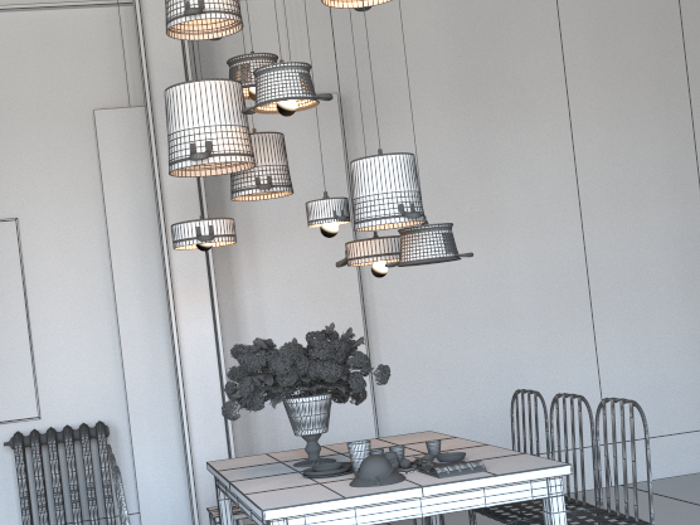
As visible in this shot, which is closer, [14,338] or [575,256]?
[14,338]

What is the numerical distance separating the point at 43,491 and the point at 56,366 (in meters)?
0.85

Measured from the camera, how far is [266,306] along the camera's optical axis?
752 centimetres

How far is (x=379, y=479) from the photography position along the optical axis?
437 centimetres

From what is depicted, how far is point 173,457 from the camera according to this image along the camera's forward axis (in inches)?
287

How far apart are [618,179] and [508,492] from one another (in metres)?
4.56

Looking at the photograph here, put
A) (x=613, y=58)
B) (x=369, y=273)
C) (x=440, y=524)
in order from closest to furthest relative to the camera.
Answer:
1. (x=440, y=524)
2. (x=369, y=273)
3. (x=613, y=58)

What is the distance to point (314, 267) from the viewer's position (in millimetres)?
7617

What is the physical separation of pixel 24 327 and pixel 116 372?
67cm

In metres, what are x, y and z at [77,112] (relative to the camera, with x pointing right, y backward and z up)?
(-1.82, -7.48, 1.00)

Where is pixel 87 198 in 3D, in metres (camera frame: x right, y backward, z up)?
(-1.76, -7.45, 0.43)

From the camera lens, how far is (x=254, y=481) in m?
4.85

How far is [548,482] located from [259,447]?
3.37m

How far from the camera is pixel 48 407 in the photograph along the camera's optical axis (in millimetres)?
7289

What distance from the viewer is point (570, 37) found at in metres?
8.40

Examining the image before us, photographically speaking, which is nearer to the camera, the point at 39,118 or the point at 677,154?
the point at 39,118

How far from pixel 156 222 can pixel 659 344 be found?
3.83 metres

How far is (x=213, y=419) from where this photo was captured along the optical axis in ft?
22.7

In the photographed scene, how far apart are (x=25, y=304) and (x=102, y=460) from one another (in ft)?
3.81

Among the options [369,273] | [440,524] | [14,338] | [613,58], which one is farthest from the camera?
[613,58]

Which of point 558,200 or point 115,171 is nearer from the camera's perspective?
point 115,171

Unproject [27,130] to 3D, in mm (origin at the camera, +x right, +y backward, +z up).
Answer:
(-2139, -7393, 873)

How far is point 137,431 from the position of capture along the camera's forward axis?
7.25m
